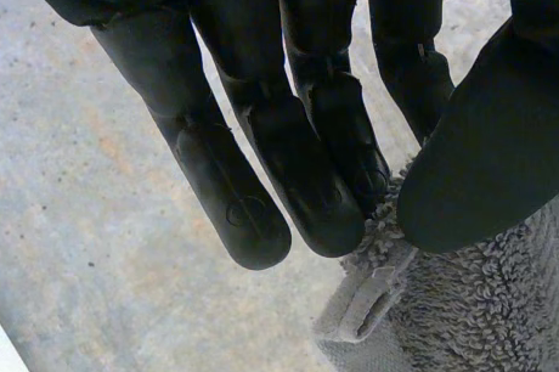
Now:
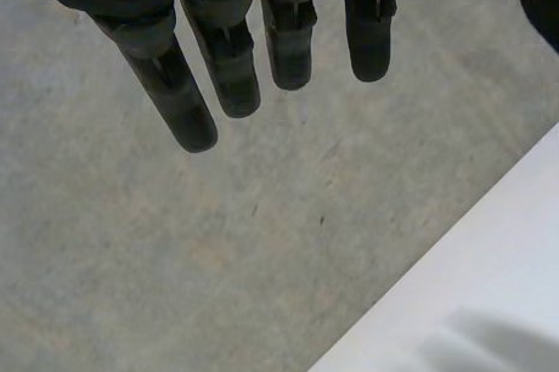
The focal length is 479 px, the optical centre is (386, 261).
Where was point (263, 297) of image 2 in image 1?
out of view
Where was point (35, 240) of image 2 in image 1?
out of view
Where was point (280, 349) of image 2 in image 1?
out of view
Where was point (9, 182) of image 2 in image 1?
[197, 344]
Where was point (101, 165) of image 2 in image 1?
[256, 341]
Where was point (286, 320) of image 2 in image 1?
out of view
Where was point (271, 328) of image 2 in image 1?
out of view
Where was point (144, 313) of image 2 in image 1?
out of view
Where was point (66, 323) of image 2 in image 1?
out of view
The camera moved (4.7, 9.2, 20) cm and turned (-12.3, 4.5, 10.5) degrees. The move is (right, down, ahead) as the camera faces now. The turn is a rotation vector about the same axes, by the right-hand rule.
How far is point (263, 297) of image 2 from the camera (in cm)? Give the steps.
In image 1: out of view, so can't triangulate
Depth ≈ 47.4 cm
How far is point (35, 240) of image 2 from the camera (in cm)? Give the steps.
In image 1: out of view, so can't triangulate
Depth ≈ 42.3 cm
